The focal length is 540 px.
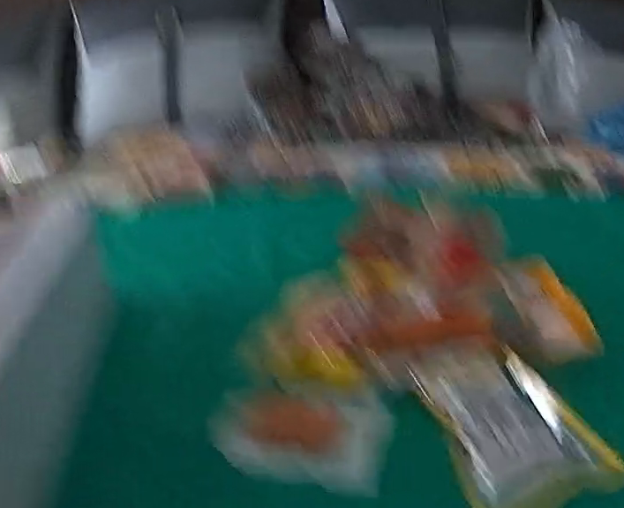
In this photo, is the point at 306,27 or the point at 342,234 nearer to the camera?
the point at 342,234

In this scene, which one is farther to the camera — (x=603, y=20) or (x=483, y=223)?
(x=603, y=20)

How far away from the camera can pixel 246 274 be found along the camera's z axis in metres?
0.489

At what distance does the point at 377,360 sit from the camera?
34.9 cm

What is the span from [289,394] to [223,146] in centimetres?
88.8

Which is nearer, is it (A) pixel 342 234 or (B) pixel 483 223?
(B) pixel 483 223

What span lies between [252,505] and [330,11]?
4.343 feet

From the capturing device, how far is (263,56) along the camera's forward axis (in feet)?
4.338

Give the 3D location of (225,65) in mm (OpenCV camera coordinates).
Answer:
(-214, -479, 1298)

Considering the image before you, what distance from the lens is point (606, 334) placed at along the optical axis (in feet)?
1.294

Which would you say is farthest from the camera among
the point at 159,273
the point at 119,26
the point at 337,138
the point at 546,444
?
the point at 119,26

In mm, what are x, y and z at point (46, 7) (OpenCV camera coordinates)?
(-758, -769, 1348)

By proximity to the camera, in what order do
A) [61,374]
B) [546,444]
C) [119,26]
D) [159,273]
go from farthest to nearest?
[119,26]
[159,273]
[61,374]
[546,444]

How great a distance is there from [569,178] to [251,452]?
0.928 m

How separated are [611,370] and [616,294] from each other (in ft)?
0.415

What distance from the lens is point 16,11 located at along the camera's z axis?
1.346 meters

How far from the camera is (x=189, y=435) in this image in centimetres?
31.3

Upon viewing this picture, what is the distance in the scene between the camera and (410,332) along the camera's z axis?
0.355m

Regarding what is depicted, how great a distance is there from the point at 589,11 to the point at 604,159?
1.763ft

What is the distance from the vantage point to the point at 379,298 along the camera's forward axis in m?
0.409

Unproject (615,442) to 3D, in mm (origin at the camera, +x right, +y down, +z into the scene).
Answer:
(193, 109, 290)

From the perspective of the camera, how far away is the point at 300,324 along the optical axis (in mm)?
377

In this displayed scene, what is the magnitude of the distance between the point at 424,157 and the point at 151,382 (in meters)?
0.801
